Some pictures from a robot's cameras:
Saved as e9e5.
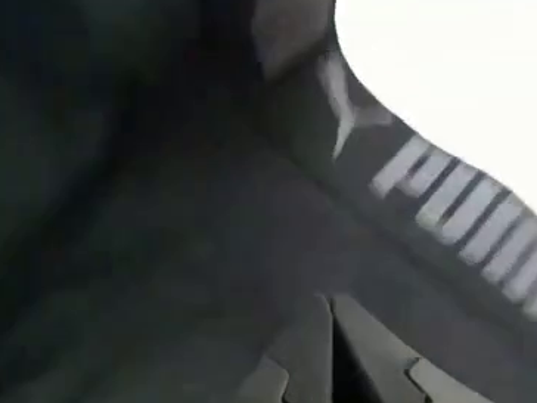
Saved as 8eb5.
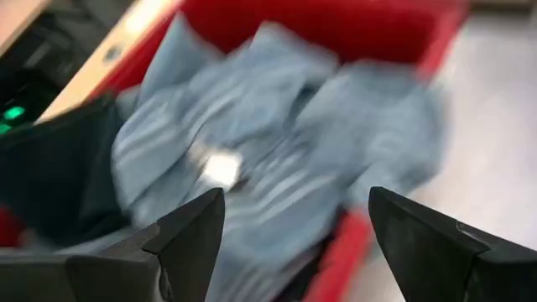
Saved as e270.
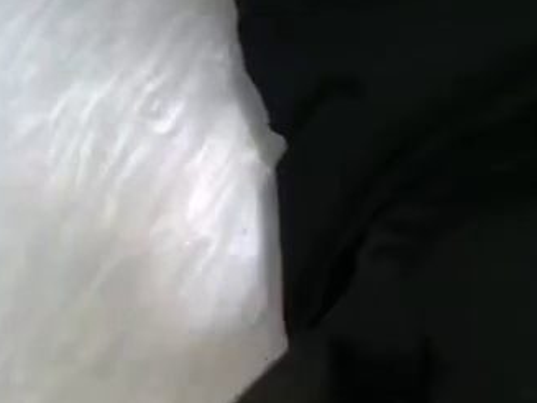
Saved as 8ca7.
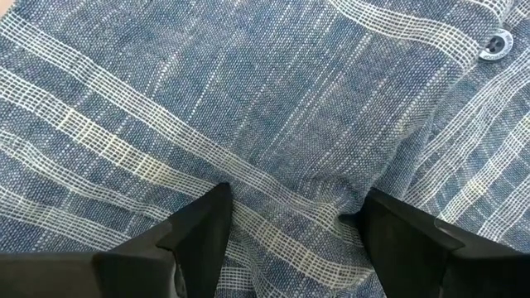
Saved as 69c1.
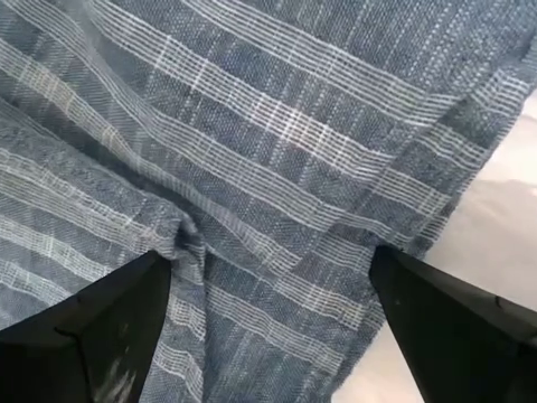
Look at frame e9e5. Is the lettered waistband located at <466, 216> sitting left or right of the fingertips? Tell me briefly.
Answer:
Right, as far as I can tell.
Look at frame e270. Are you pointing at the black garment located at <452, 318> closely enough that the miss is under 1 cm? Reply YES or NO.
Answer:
NO
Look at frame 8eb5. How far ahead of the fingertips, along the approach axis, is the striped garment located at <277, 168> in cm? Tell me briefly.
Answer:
The striped garment located at <277, 168>: 16.3 cm.
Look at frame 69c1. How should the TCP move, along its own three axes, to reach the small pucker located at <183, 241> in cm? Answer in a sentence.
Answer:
That's 2.7 cm to the left, 0.7 cm up and 0.2 cm forward.
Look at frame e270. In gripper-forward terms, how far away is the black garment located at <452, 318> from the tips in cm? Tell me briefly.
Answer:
About 2.8 cm along the axis.
